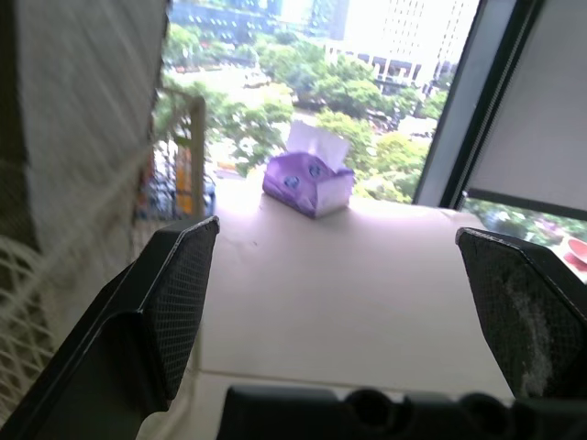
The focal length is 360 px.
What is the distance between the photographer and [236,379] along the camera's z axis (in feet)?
0.96

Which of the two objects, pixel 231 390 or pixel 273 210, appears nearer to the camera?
pixel 231 390

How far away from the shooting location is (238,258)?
0.44 metres

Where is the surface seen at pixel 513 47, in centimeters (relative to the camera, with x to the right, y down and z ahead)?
(51.9, -41.1, 84.3)

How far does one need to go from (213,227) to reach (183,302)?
2.9 cm

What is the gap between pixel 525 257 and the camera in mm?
72

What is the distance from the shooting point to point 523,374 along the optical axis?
0.07 meters

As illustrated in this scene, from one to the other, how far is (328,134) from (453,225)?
25.1 centimetres

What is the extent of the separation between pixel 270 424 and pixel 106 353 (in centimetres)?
3.0

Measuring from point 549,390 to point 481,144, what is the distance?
3.279 feet

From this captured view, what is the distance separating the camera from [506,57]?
862 mm

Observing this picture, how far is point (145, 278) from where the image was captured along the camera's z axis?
6.5cm

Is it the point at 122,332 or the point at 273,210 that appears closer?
the point at 122,332

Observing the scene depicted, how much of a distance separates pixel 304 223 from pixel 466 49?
72.7cm

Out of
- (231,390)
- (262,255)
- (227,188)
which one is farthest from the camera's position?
(227,188)

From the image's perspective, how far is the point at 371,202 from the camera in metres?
0.63

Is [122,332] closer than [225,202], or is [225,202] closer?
[122,332]

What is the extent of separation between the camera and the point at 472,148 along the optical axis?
3.196 feet

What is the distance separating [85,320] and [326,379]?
0.28 metres

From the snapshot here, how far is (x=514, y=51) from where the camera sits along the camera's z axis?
833 millimetres

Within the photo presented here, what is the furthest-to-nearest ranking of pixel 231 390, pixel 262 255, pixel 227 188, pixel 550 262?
pixel 227 188
pixel 262 255
pixel 550 262
pixel 231 390

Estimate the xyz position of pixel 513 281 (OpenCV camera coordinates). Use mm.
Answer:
(46, 13, 74)

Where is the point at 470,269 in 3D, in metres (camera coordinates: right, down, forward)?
(0.045, 0.013, 0.093)
